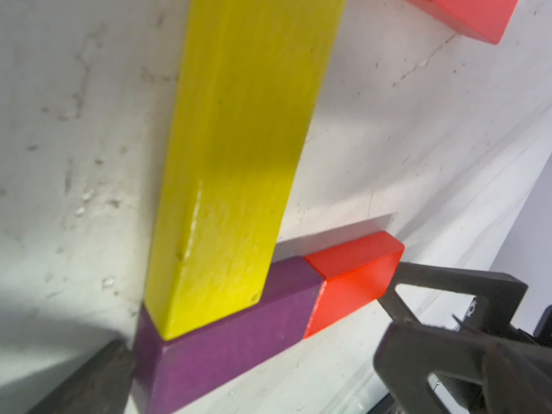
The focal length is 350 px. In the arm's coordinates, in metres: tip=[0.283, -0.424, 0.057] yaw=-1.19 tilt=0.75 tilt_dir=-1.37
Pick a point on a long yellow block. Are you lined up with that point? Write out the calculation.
Long yellow block: pixel (240, 112)
Spot straight below the gripper: (263, 306)
Error right in the image ≈ 0.000 m
Error up in the image ≈ 0.061 m
Image right, in the arm's axes = (cos(yaw), sin(yaw)) = (cos(-1.19), sin(-1.19)) = (0.372, -0.928)
Image up, in the arm's axes = (-sin(yaw), cos(yaw)) = (0.928, 0.372)
Move = error right × image right + error up × image up = 0.000 × (0.372, -0.928) + 0.061 × (0.928, 0.372) = (0.057, 0.023) m
New position = tip + move = (0.283, -0.424) + (0.057, 0.023) = (0.340, -0.401) m
Length of the move = √(0.057² + 0.023²) = 0.061 m
Lined up (within 0.02 m)? 0.061 ≥ 0.02, so no
